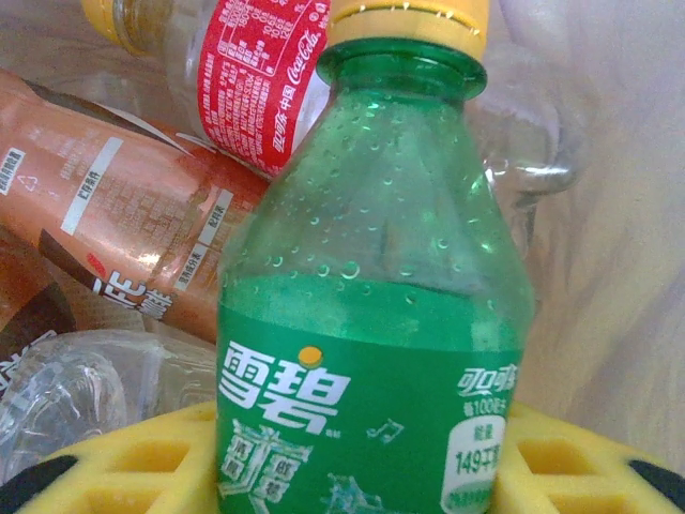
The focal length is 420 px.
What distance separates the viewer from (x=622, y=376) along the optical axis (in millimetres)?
186

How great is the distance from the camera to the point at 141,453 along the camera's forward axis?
0.235 ft

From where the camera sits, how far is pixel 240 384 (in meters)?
0.06
